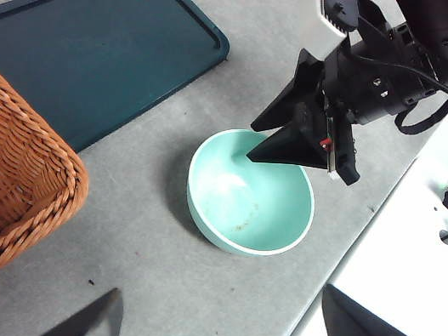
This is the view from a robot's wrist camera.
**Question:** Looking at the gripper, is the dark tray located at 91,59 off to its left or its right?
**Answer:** Left

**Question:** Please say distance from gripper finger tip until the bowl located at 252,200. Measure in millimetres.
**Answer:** About 279 mm

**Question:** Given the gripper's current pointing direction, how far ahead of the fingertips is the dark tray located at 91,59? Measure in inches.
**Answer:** About 12 in

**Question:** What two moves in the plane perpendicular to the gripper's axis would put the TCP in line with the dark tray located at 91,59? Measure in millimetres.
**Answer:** Left: 134 mm and up: 71 mm

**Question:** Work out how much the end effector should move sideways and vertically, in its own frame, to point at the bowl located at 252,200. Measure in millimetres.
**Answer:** Right: 28 mm and down: 64 mm

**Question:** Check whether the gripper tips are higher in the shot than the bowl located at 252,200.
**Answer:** No

